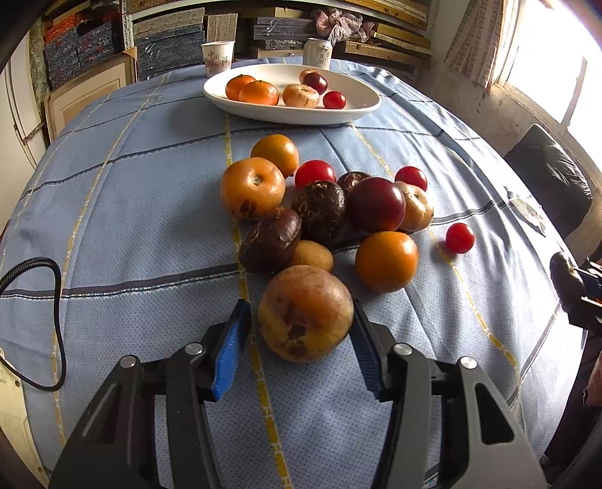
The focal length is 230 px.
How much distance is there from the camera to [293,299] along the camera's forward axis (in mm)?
94

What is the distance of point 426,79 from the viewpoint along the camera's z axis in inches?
46.27

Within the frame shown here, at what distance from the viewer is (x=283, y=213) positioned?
122 millimetres

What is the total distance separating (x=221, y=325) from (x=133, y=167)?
202 millimetres

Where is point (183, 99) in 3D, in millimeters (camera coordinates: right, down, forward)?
(-188, -245, 291)

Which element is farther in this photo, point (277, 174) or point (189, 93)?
point (189, 93)

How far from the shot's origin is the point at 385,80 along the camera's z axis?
0.476 m

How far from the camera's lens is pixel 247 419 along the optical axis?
0.090 m

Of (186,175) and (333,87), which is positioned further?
(333,87)

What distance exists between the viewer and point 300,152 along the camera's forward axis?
215mm

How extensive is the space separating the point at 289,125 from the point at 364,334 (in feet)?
0.795

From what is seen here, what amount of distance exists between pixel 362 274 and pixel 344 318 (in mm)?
39

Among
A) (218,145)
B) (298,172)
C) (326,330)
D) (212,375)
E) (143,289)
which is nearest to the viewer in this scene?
(212,375)

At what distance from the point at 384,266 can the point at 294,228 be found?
0.172ft

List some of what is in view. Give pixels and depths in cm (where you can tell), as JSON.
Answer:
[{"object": "black cable", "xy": [56, 301]}, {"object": "drink can", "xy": [318, 52], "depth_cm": 38.1}, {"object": "large brownish-yellow fruit", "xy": [304, 312], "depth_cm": 9.2}, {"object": "paper cup", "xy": [218, 58], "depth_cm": 33.4}, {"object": "white plate", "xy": [361, 109]}]

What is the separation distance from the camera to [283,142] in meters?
0.165

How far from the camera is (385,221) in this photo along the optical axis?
0.130 meters

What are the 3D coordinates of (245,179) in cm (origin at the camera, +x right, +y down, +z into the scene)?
(-3.3, -4.3, 13.9)
